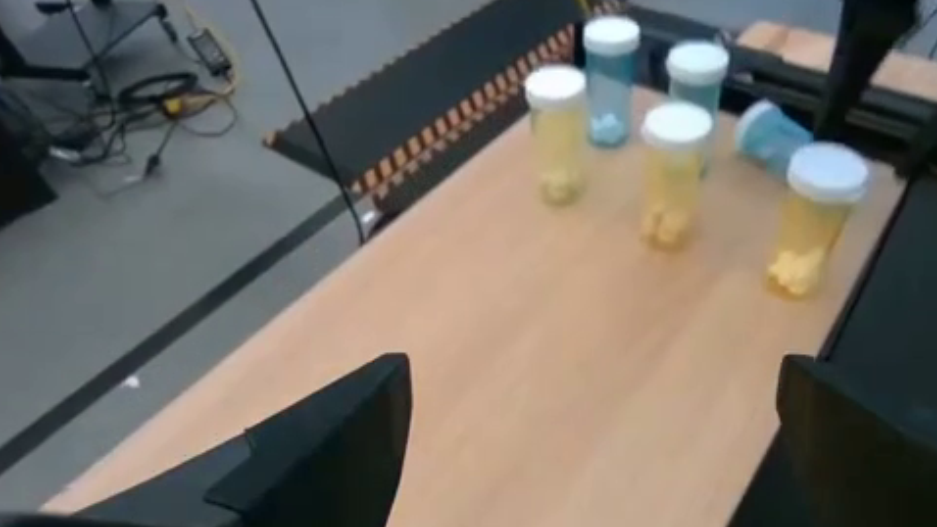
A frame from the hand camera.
Q: Would shifting the white cap located at (830, 169) to the left, in the camera's view, reduce its clearance from the blue bottle located at (612, 32)? Return JSON.
A: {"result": "yes"}
Q: If this image loads line by line from the bottom up, which of the white cap located at (830, 169) or the translucent yellow medicine bottle located at (555, 87) appears on screen first? Return JSON.
A: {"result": "the white cap"}
Q: To crop away whatever lies beyond the translucent yellow medicine bottle located at (555, 87), on the side opposite the white cap located at (830, 169), which edge of the image would you trim, right or left? Return JSON.
A: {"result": "left"}
